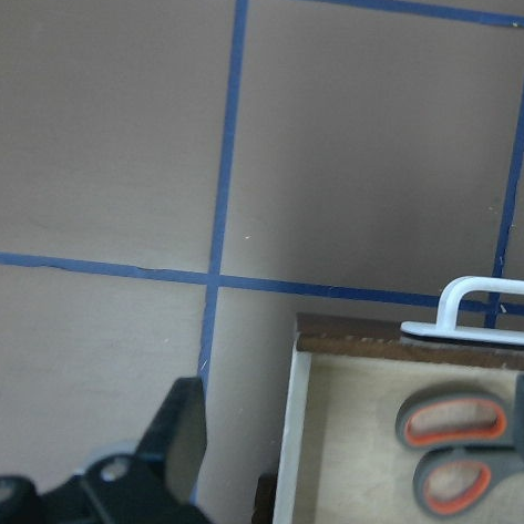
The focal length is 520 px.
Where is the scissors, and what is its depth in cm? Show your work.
Pixel: (460, 424)
Edge pixels: (443, 388), (476, 503)
Size in the image = √((476 - 443)² + (503 - 388)²) = 120 px
Actual size ≈ 7.4 cm
Depth = focal length · actual size / size in the image = 520 · 7.4 / 120 = 32.1 cm
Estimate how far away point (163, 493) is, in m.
0.086
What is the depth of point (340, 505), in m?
0.327
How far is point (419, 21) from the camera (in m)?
0.418
